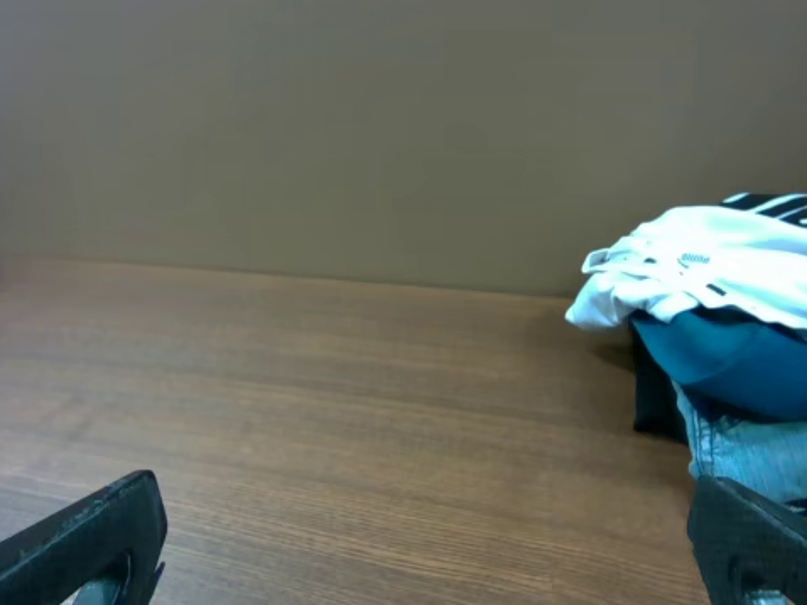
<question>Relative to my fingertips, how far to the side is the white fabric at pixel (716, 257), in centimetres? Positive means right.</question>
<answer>+20.0</answer>
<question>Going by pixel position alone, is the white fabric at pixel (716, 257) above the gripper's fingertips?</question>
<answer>yes</answer>
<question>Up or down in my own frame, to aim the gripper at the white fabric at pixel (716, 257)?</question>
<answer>down</answer>
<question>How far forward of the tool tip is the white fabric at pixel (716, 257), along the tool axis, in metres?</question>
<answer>0.304</answer>
